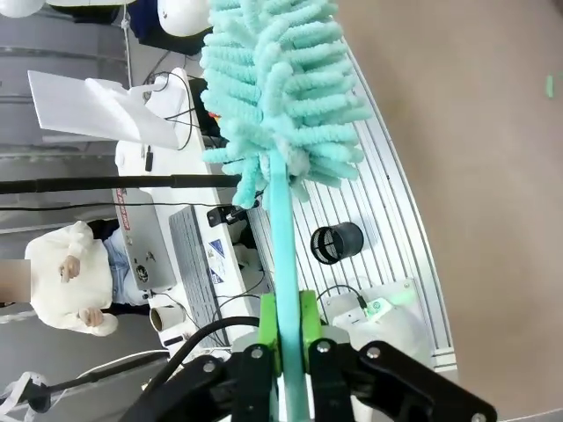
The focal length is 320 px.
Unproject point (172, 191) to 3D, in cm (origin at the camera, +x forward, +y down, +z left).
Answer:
(94.9, -8.0, 33.8)

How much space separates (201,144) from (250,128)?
784 millimetres

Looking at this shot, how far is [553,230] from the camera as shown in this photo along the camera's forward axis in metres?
0.340

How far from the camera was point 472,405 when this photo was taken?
66 mm

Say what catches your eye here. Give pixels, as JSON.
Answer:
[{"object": "handle", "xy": [284, 228]}]

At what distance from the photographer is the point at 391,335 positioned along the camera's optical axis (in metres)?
0.558

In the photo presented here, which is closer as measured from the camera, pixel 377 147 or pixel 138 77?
pixel 377 147

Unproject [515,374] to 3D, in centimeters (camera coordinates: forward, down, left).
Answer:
(37.3, 25.9, -38.7)

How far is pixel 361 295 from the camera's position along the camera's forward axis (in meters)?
0.690

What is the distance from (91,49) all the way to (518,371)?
3982 mm

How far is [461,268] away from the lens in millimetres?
439

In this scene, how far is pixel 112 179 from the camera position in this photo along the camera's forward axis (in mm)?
405

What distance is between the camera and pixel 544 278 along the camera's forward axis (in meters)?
0.349

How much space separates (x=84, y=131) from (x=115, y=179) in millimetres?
251

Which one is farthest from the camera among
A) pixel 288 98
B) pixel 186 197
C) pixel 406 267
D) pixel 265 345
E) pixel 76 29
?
pixel 76 29

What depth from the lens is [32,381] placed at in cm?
66.4

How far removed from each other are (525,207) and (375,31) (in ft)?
1.283

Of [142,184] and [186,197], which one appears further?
[186,197]
